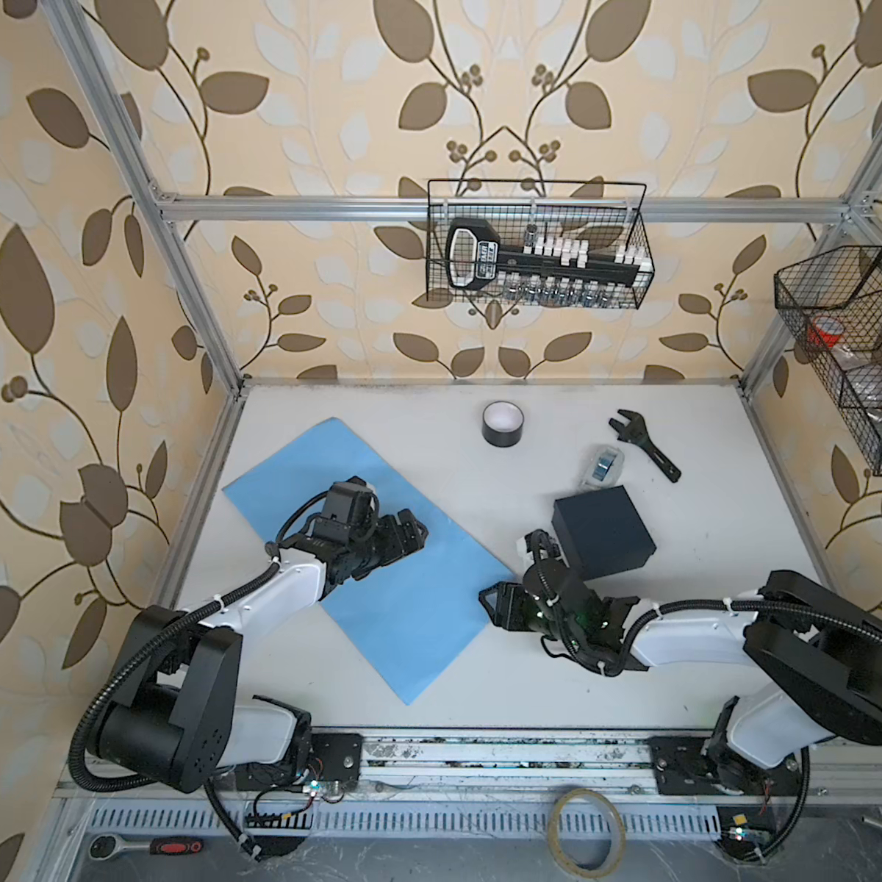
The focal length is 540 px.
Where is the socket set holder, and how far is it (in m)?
(546, 270), 0.858 m
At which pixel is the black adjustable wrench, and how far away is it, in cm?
(635, 431), 112.7 cm
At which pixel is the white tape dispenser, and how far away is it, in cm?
(603, 468), 102.1 cm
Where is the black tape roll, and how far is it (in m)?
(502, 420), 1.145 m
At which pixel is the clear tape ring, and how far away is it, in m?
(612, 813), 0.680 m
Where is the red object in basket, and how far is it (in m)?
(825, 331), 0.897 m
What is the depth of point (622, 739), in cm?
78.4
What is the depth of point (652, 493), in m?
1.048
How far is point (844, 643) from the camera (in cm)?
47.2
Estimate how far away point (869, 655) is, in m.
0.459
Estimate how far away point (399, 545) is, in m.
0.803
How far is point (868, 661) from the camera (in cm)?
45.6
